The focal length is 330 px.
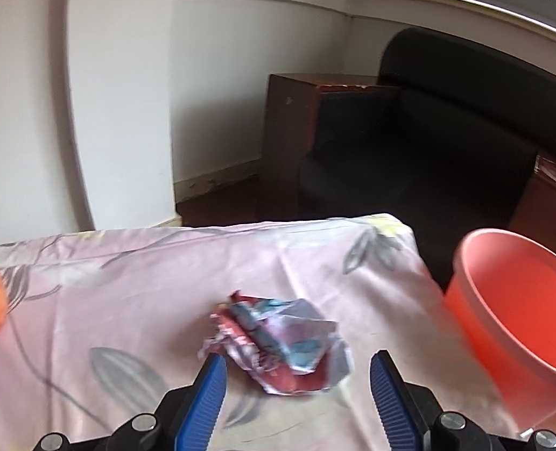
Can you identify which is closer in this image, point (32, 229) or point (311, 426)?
point (311, 426)

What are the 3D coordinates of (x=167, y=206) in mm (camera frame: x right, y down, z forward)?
(-351, -68, 1015)

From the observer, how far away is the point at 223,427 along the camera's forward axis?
17.6cm

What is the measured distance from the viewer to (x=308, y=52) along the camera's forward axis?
1385mm

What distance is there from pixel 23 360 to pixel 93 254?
12.0cm

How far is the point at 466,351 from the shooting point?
218mm

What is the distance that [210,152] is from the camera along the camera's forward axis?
1331 mm

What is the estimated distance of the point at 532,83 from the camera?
0.813 metres

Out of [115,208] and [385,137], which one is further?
[385,137]

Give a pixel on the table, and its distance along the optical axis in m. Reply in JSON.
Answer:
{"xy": [231, 435], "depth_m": 0.172}

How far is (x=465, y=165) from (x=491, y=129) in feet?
0.549

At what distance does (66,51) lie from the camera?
58.8 cm

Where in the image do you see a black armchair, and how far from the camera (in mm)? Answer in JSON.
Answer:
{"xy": [438, 153], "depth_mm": 1024}

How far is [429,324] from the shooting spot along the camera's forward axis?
24.4cm

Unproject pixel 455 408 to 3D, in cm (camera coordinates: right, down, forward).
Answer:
(12.7, 12.7, 18.6)

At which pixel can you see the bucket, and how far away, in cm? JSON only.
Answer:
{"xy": [529, 320], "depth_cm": 32.6}

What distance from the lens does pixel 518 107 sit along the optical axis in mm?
857

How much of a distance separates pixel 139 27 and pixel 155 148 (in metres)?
0.356

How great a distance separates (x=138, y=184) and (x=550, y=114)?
1326 mm

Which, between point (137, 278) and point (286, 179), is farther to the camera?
point (286, 179)
